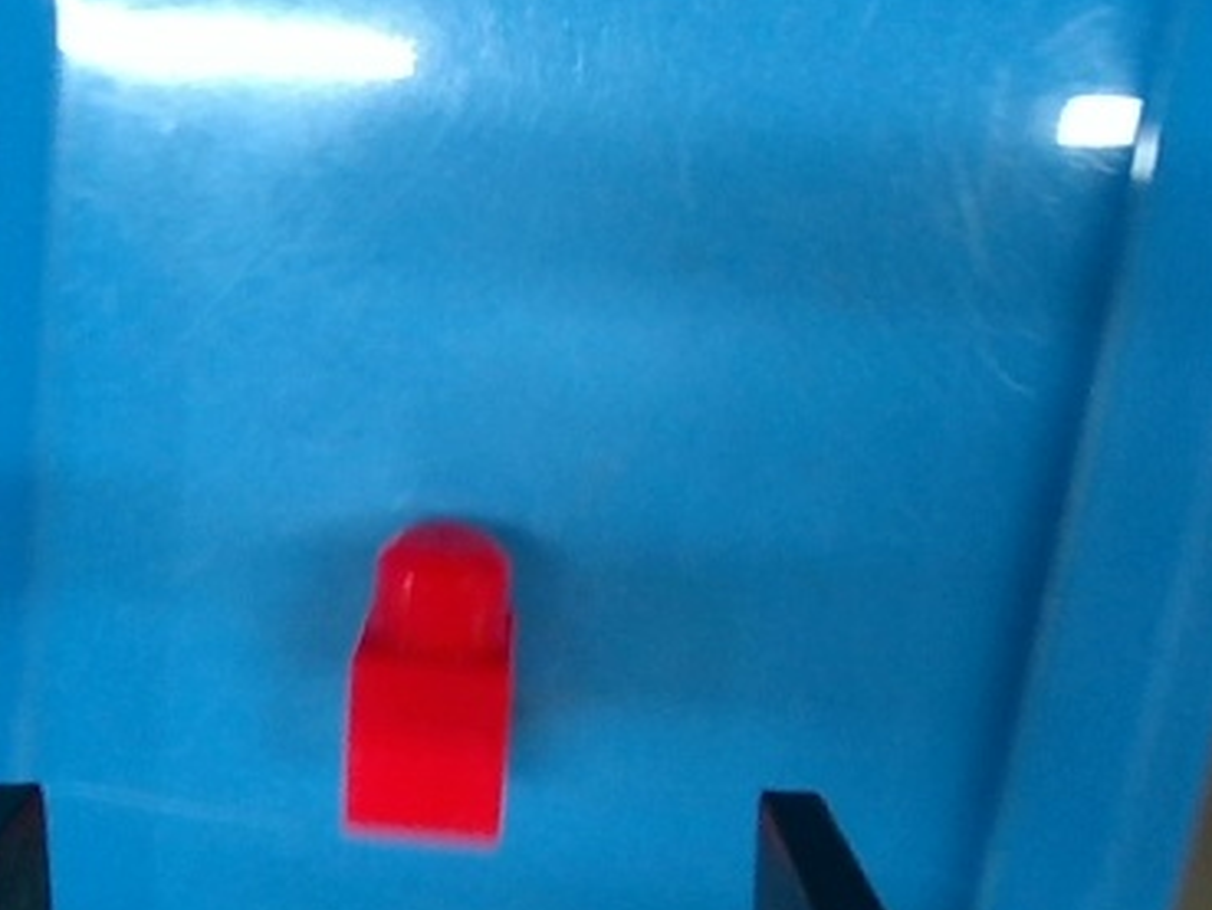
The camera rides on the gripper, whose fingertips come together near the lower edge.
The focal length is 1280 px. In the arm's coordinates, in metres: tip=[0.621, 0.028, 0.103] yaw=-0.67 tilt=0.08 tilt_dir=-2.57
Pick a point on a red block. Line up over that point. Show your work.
Red block: pixel (435, 681)
Going straight down, the gripper lands at: (436, 652)
Error right in the image ≈ 0.000 m
Error up in the image ≈ -0.004 m
Image right, in the arm's axes = (cos(yaw), sin(yaw)) = (cos(-0.67), sin(-0.67)) = (0.784, -0.621)
Image up, in the arm's axes = (-sin(yaw), cos(yaw)) = (0.621, 0.784)
Move = error right × image right + error up × image up = 0.000 × (0.784, -0.621) + (-0.004) × (0.621, 0.784) = (-0.002, -0.003) m
Target = tip + move = (0.621, 0.028) + (-0.002, -0.003) = (0.619, 0.025) m
Length of the move = √((-0.002)² + (-0.003)²) = 0.004 m
Lined up already (within 0.02 m)? 0.004 < 0.02, so yes
